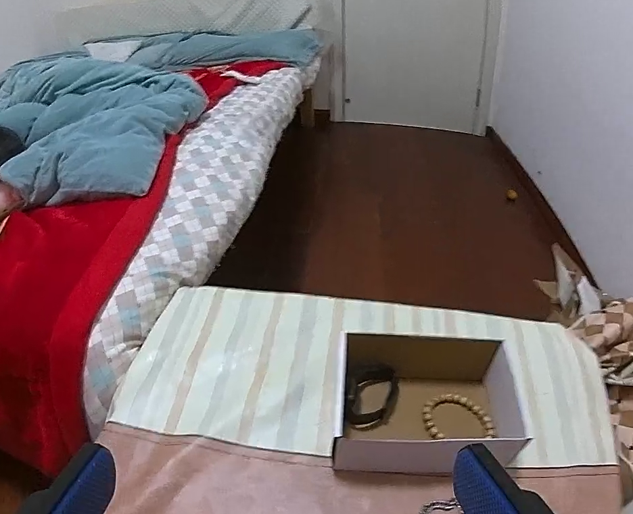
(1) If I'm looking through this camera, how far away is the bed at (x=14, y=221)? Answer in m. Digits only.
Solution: 0.619
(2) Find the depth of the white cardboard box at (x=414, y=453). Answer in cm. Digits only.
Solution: 31.9
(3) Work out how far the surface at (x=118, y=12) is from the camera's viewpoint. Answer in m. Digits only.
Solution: 1.881
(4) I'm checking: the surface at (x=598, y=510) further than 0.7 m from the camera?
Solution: no
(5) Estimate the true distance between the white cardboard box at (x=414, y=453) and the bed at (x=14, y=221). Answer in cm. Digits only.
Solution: 74.9
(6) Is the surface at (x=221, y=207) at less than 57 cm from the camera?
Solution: no
